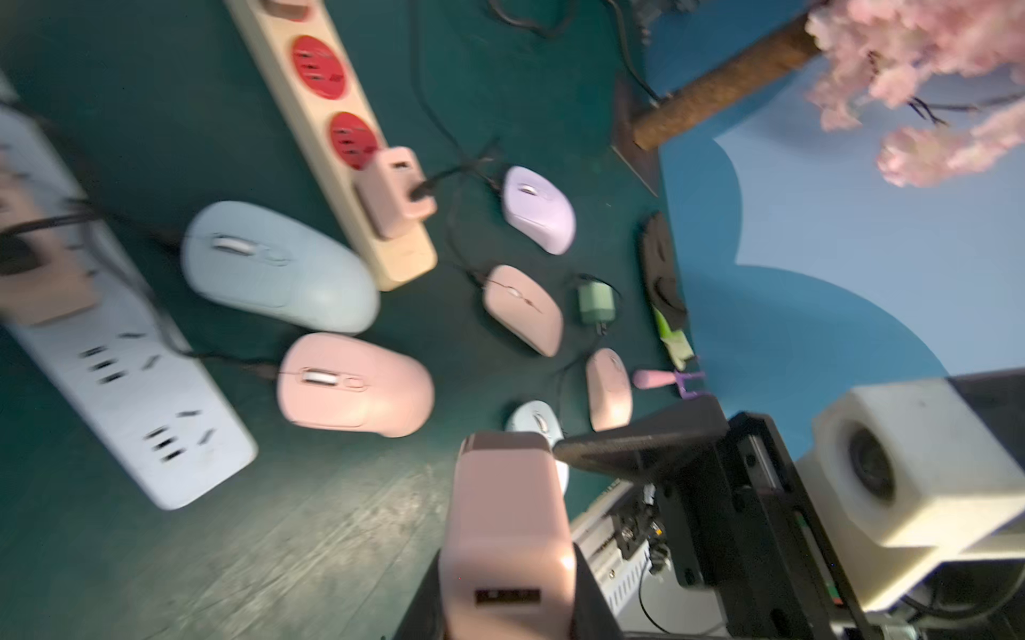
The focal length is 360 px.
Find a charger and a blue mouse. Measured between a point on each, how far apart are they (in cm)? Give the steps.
Charger: at (389, 178), depth ~ 21.4 cm
Blue mouse: at (265, 265), depth ~ 20.5 cm
Gap in the image plane ~ 8.5 cm
Depth gap = 21.4 - 20.5 = 0.9 cm
Total distance = sqrt(gap in the image plane**2 + depth gap**2) = sqrt(8.5**2 + 0.9**2) = 8.5 cm
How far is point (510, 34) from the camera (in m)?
0.403
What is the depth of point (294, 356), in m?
0.219
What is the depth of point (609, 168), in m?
0.524
